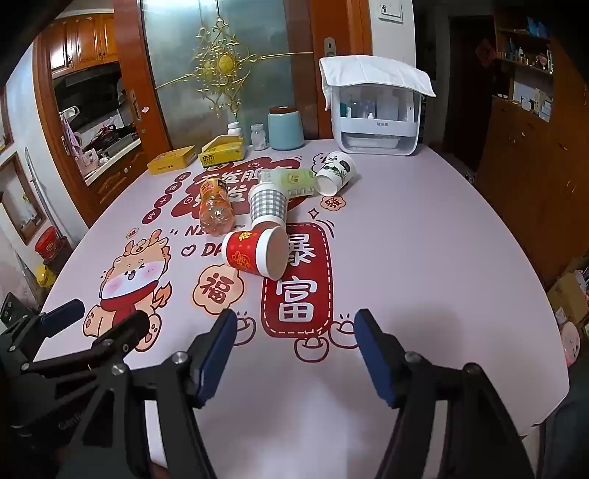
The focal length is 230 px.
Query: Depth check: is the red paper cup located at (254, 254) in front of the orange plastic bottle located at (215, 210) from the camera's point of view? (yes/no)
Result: yes
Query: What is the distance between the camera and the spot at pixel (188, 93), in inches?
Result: 24.0 in
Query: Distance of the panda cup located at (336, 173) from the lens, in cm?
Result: 41.6 cm
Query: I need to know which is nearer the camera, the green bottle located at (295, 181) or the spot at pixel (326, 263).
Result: the spot at pixel (326, 263)
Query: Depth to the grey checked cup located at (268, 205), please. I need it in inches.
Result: 13.5 in
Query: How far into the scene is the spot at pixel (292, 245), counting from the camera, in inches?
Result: 14.2 in
